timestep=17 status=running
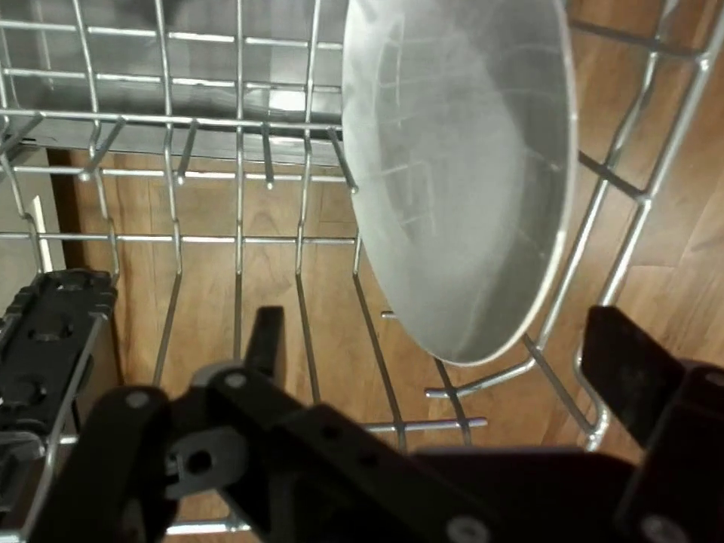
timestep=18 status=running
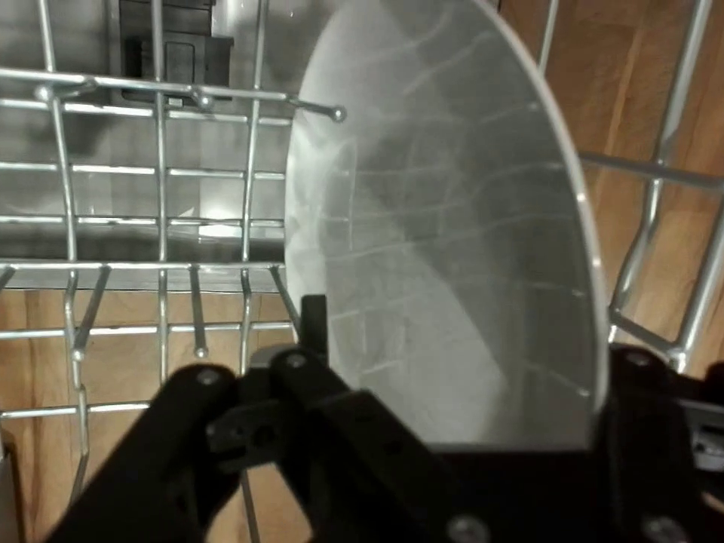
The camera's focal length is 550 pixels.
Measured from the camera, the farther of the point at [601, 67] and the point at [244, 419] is the point at [601, 67].
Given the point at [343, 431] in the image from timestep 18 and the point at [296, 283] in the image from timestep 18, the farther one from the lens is the point at [296, 283] in the image from timestep 18.
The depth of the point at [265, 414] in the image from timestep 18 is 114 millimeters.
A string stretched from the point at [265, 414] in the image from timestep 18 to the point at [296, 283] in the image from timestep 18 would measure 155 millimeters.
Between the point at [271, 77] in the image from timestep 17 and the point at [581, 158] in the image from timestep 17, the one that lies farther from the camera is the point at [271, 77] in the image from timestep 17.
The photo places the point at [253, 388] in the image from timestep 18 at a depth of 119 millimeters.
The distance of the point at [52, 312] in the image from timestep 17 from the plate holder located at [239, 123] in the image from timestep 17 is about 158 millimeters.
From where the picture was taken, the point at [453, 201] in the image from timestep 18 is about 188 millimeters away.
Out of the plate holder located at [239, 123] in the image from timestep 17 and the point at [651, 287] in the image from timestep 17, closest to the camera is the plate holder located at [239, 123] in the image from timestep 17.
